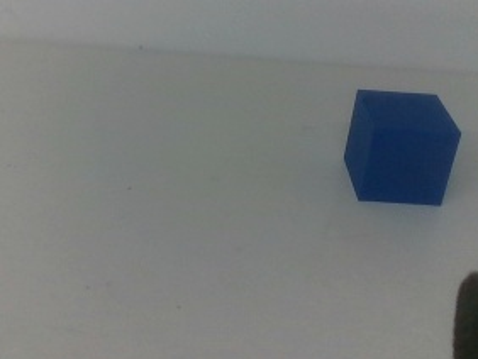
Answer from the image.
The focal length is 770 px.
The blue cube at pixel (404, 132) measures 6.4 cm across.
